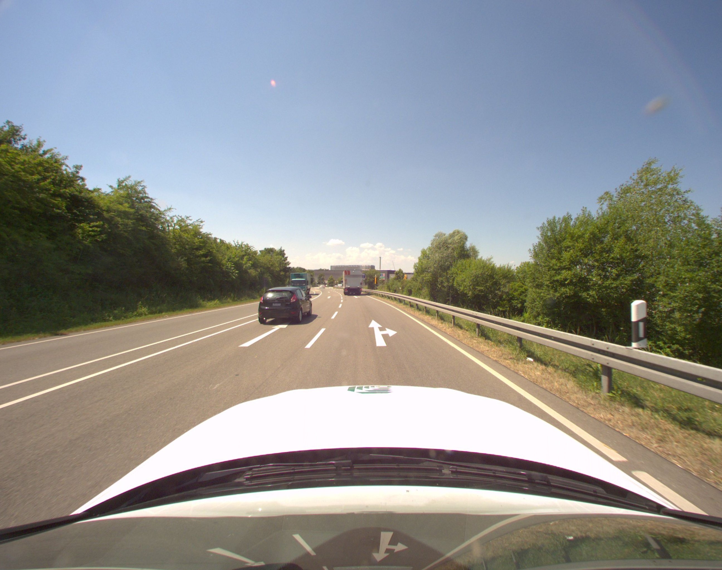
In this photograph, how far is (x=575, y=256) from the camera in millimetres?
14796

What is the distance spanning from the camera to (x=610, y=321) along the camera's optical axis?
14.4 meters

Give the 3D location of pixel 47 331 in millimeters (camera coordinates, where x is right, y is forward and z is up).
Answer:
(-11317, 9597, -1685)

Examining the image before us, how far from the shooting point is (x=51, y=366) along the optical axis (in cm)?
537

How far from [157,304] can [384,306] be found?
573 inches

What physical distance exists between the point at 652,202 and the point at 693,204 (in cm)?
151

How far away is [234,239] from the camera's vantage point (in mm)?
41075

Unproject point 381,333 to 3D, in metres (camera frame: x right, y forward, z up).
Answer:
(0.50, 8.57, -1.55)

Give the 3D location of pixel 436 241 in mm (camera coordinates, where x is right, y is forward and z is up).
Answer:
(10066, 38466, 5866)

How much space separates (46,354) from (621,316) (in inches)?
866

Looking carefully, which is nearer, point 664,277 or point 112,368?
point 112,368

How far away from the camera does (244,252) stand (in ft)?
130

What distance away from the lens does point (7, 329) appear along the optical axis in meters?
9.02

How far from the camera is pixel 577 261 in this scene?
14865 millimetres

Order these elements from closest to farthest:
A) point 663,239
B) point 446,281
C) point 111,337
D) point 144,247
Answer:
point 111,337
point 663,239
point 144,247
point 446,281

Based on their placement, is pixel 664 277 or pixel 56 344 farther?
pixel 664 277

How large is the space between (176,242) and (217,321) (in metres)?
14.2

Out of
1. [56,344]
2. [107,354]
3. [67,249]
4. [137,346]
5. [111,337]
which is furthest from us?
[67,249]

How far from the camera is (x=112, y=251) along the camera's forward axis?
52.9 ft

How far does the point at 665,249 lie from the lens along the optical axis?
38.0ft

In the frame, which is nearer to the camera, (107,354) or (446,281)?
(107,354)

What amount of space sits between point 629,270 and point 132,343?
20865mm

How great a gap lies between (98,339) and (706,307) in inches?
798
